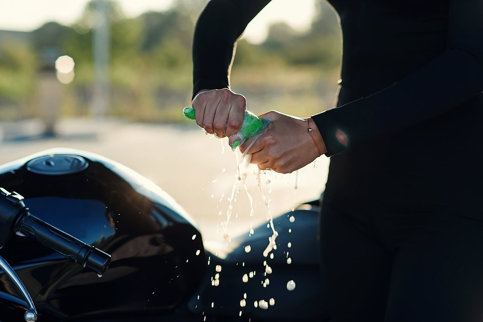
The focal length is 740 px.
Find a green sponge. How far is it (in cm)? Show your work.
Location: (246, 126)
Opposite edges: (184, 115), (263, 129)
Span in the image = sqrt((263 - 184)^2 + (129 - 115)^2) = 80 px
Actual span ≈ 10.9 cm
Depth = focal length * actual span / span in the image = 740 * 10.9 / 80 = 100.8 cm
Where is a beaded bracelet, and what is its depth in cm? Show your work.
Location: (312, 136)
Opposite edges: (307, 118), (319, 155)
Span in the image = sqrt((319 - 307)^2 + (155 - 118)^2) = 39 px
Actual span ≈ 5.2 cm
Depth = focal length * actual span / span in the image = 740 * 5.2 / 39 = 98.7 cm
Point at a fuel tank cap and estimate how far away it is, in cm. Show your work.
Location: (57, 165)
Opposite edges: (27, 166), (88, 163)
Span in the image = sqrt((88 - 27)^2 + (166 - 163)^2) = 61 px
Actual span ≈ 9.3 cm
Depth = focal length * actual span / span in the image = 740 * 9.3 / 61 = 112.8 cm
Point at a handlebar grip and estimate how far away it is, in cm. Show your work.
Location: (64, 244)
Opposite edges: (20, 221), (108, 266)
Span in the image = sqrt((108 - 20)^2 + (266 - 221)^2) = 99 px
Actual span ≈ 12.8 cm
Depth = focal length * actual span / span in the image = 740 * 12.8 / 99 = 95.7 cm
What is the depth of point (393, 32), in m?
1.207
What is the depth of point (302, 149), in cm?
100.1
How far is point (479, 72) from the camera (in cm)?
104.4
